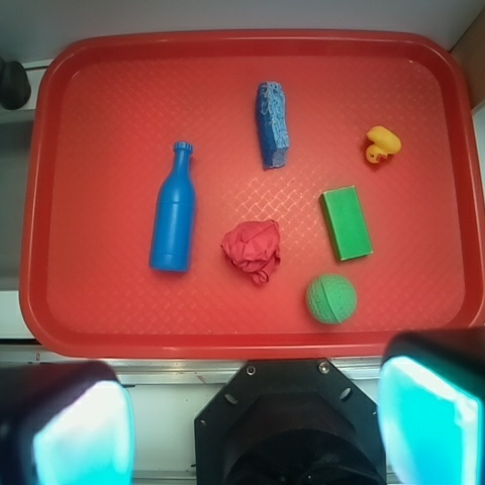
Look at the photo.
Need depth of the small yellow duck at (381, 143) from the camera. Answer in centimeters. About 31 cm.
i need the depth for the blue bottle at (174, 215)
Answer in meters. 0.28 m from the camera.
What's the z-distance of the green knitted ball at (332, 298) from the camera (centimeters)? Roughly 27 cm from the viewpoint.
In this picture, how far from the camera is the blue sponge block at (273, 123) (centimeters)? 29 cm or so.
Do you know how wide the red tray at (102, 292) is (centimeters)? It's about 42 cm across.
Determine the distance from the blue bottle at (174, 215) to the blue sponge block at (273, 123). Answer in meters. Approximately 0.12 m.
